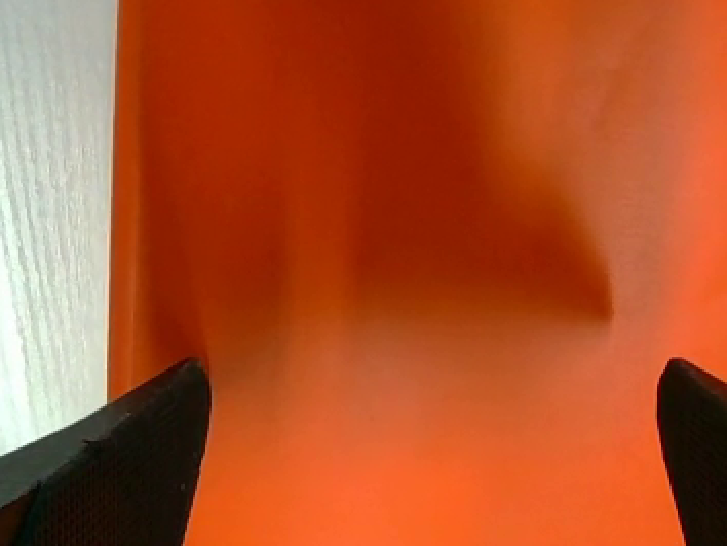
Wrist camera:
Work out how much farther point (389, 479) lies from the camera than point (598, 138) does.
27 mm
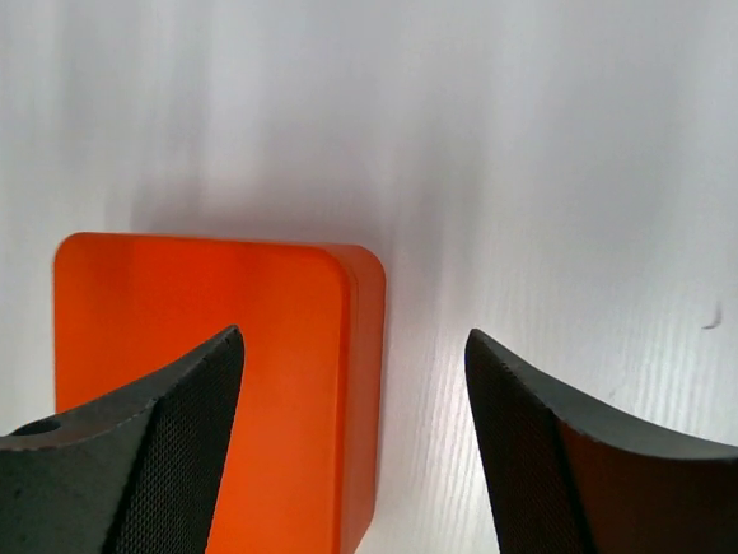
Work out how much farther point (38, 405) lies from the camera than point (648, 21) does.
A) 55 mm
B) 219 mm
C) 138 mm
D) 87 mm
C
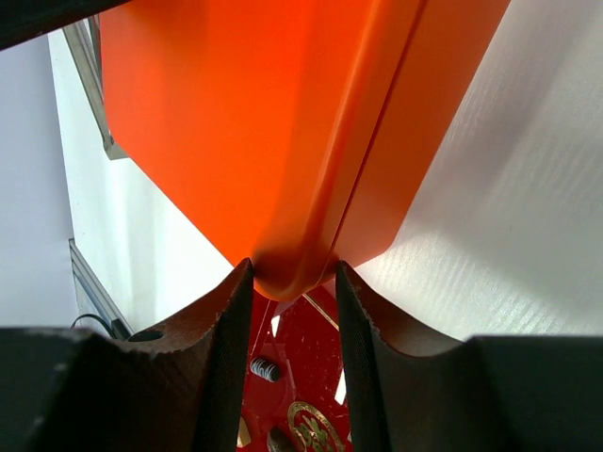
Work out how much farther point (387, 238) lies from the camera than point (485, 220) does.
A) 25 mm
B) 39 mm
A
